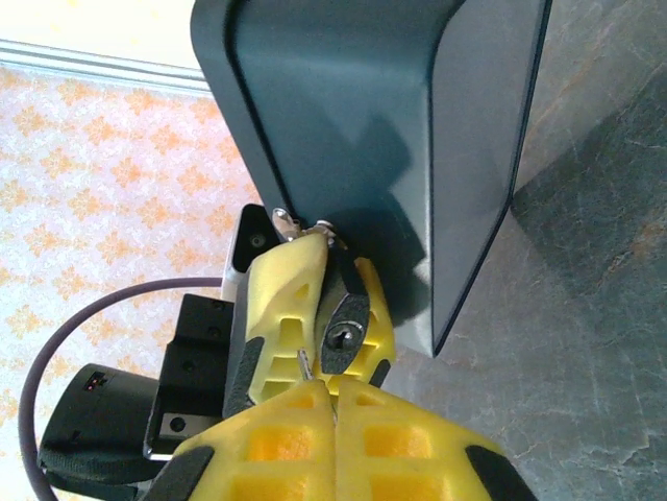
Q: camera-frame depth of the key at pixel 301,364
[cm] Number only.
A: 13.4
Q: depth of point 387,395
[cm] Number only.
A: 8.2
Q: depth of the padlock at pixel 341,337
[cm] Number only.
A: 13.0
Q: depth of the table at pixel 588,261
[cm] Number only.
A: 18.6
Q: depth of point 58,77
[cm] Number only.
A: 75.3
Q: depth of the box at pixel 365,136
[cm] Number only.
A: 10.1
